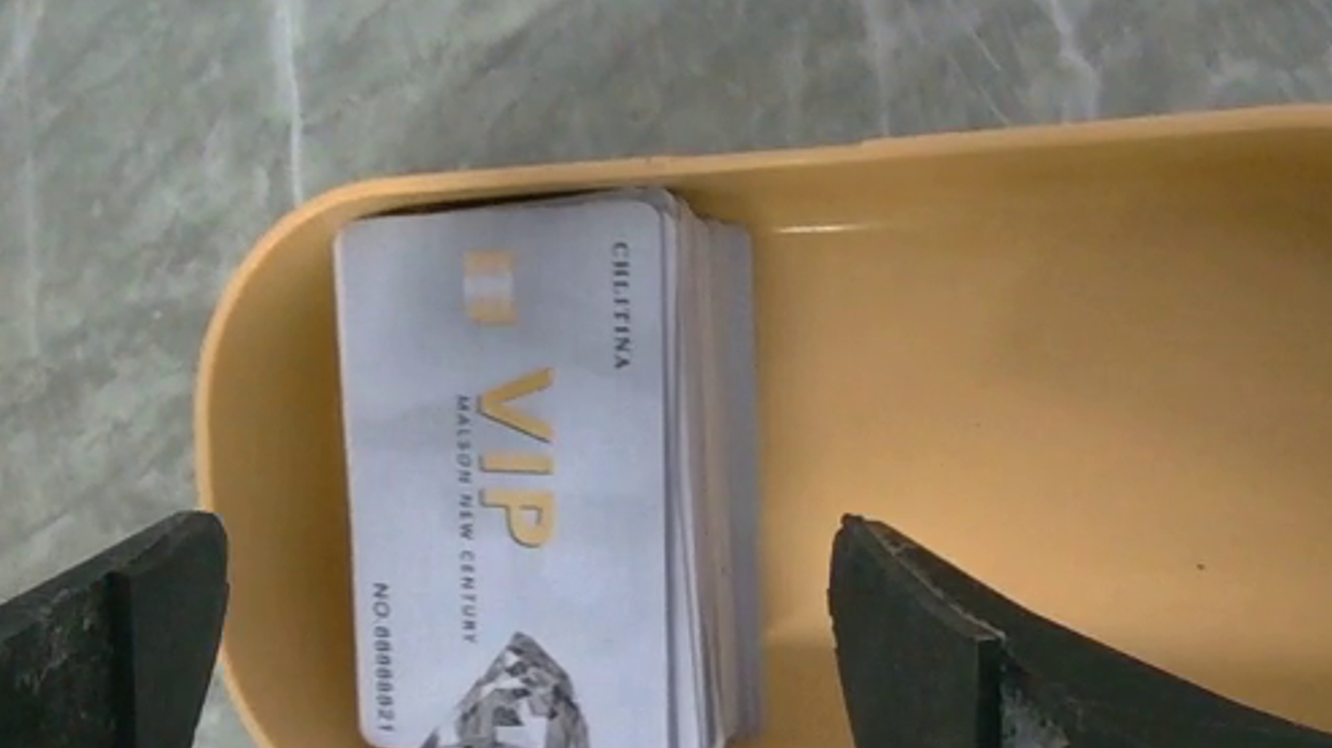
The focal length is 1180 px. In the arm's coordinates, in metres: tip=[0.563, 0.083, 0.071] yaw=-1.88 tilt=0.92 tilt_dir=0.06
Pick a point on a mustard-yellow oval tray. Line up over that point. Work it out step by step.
Mustard-yellow oval tray: pixel (1295, 406)
Going straight down, the gripper lands at: (605, 520)
Gap right in the image ~ 0.090 m
Gap up in the image ~ 0.017 m
Image right, in the arm's axes = (cos(yaw), sin(yaw)) = (cos(-1.88), sin(-1.88)) = (-0.304, -0.953)
Image up, in the arm's axes = (-sin(yaw), cos(yaw)) = (0.953, -0.304)
Move = gap right * image right + gap up * image up = 0.090 * (-0.304, -0.953) + 0.017 * (0.953, -0.304) = (-0.011, -0.091) m
Goal = tip + move = (0.563, 0.083) + (-0.011, -0.091) = (0.552, -0.008) m
Distance to move = sqrt((-0.011)**2 + (-0.091)**2) = 0.092 m
Already lined up (within 0.02 m)? 0.092 >= 0.02, so no
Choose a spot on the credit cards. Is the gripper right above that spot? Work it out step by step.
Credit cards: pixel (544, 487)
Going straight down, the gripper lands at: (605, 520)
Gap right in the image ~ -0.010 m
Gap up in the image ~ 0.004 m
Image right, in the arm's axes = (cos(yaw), sin(yaw)) = (cos(-1.88), sin(-1.88)) = (-0.304, -0.953)
Image up, in the arm's axes = (-sin(yaw), cos(yaw)) = (0.953, -0.304)
Move = gap right * image right + gap up * image up = -0.010 * (-0.304, -0.953) + 0.004 * (0.953, -0.304) = (0.007, 0.008) m
Goal = tip + move = (0.563, 0.083) + (0.007, 0.008) = (0.570, 0.091) m
Distance to move = sqrt(0.007**2 + 0.008**2) = 0.011 m
Lined up (within 0.02 m)? 0.011 < 0.02, so yes
